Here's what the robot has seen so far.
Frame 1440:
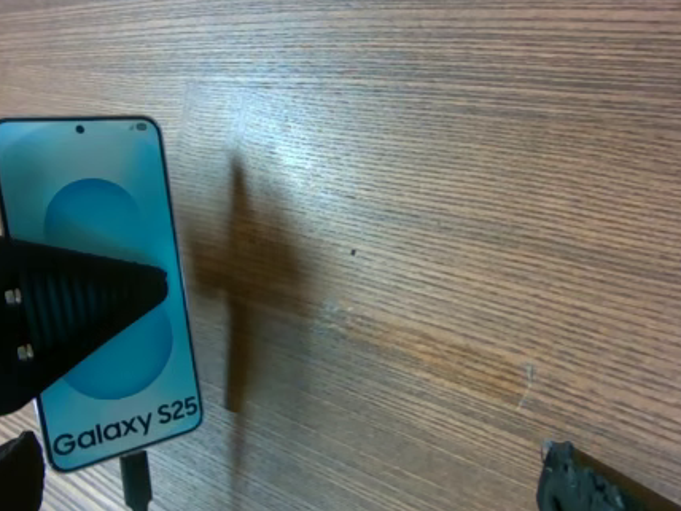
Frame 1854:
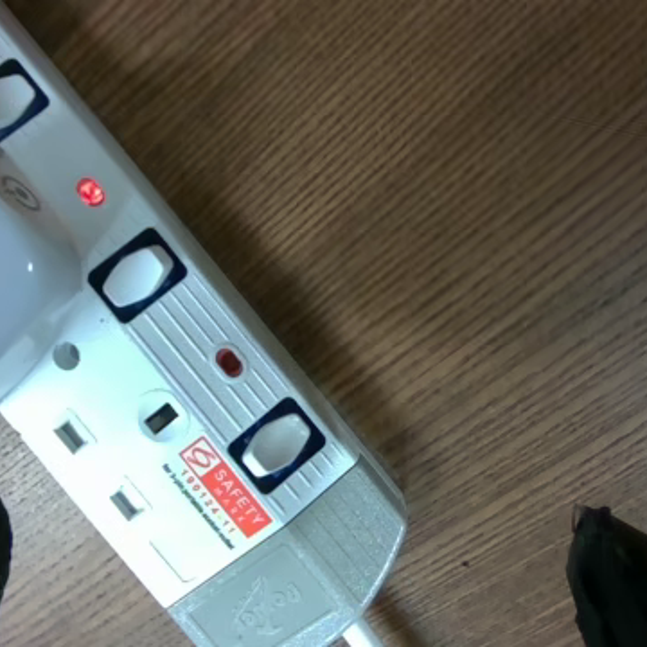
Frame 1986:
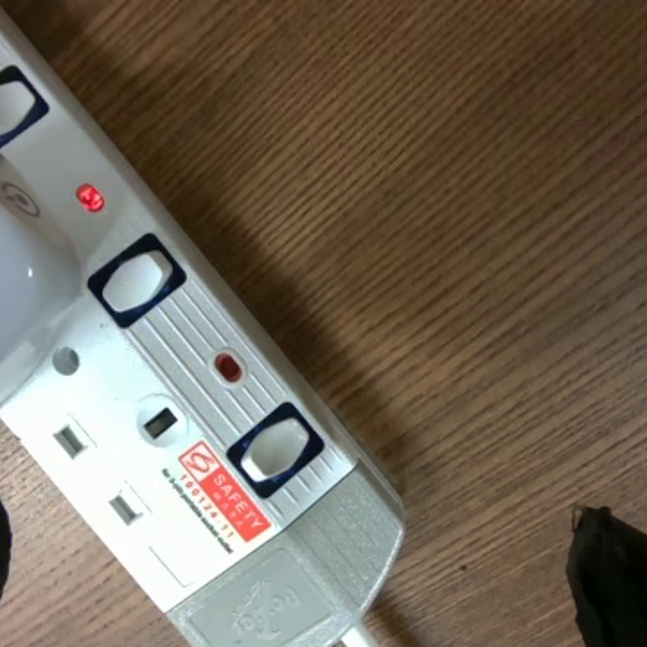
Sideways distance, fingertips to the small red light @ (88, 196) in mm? left 50 mm
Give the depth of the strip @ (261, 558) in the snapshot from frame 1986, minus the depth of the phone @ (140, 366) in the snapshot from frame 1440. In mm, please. -73 mm
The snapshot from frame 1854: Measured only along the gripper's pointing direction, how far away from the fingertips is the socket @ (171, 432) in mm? roughly 47 mm
